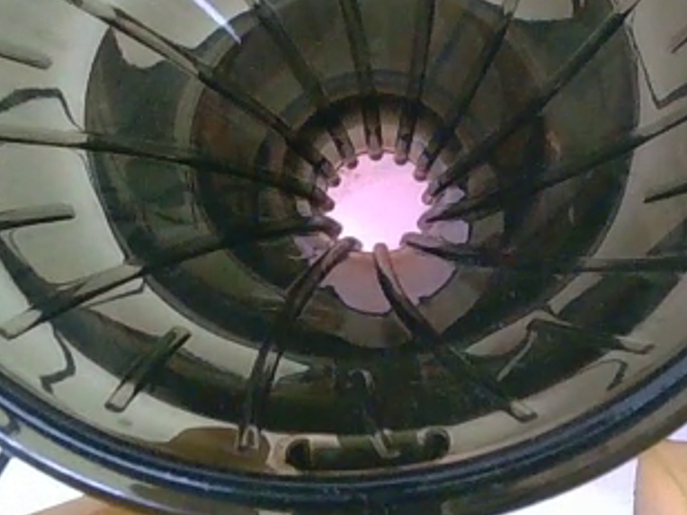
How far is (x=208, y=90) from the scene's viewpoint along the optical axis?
5.43 inches

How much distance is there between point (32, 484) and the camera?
0.241 metres

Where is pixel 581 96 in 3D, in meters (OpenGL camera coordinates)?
(0.036, 0.024, -0.130)

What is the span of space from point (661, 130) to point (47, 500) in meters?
0.190

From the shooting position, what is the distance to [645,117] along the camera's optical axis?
0.376 ft

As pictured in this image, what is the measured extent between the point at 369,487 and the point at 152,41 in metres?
0.080

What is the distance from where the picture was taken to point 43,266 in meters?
0.101

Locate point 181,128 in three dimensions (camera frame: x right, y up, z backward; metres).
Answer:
(-0.024, 0.020, -0.134)

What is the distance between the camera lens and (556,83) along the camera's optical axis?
13.5 centimetres

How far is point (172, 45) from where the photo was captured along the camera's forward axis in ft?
0.422

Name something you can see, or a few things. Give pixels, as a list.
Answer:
- dark dripper [340,47]

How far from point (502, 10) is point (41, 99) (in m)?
0.069

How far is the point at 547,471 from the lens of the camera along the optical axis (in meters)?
0.067

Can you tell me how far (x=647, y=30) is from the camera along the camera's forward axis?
0.112 metres
